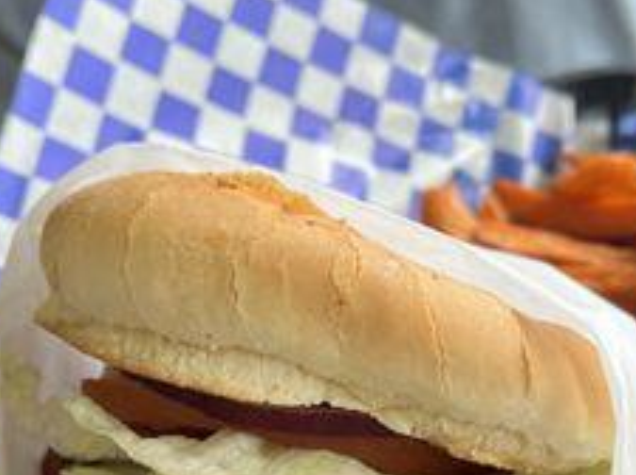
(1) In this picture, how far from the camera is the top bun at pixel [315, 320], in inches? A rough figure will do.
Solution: 15 inches
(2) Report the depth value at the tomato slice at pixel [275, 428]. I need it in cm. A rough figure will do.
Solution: 39 centimetres
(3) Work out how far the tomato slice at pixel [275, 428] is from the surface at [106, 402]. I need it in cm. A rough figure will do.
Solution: 4 centimetres
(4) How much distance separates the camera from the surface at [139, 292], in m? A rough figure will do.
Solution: 0.38 metres
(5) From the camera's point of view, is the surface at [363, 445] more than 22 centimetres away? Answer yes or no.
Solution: Yes
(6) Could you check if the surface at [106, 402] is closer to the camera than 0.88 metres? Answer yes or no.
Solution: Yes
